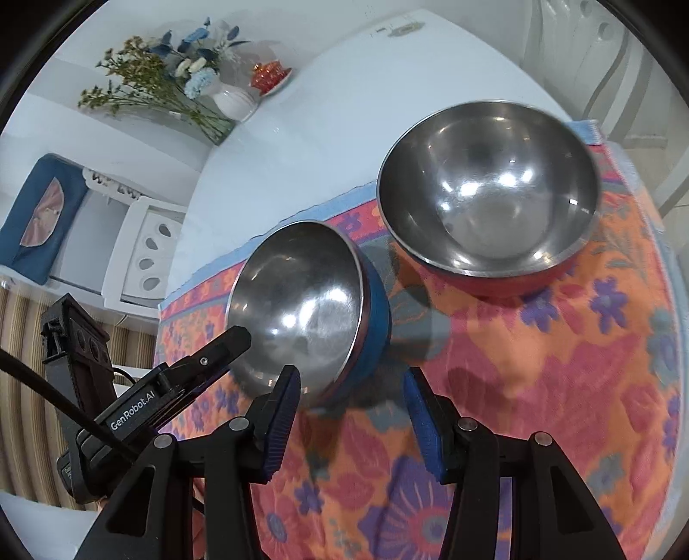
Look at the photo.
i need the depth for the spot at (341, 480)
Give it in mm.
Approx. 169 mm.
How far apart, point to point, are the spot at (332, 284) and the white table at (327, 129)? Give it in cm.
Approx. 26 cm.
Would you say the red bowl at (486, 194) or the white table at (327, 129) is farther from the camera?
The white table.
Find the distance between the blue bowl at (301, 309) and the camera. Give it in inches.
Approx. 8 in.
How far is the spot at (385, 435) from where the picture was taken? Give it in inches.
Approx. 6 in.
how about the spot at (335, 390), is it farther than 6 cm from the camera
Yep.
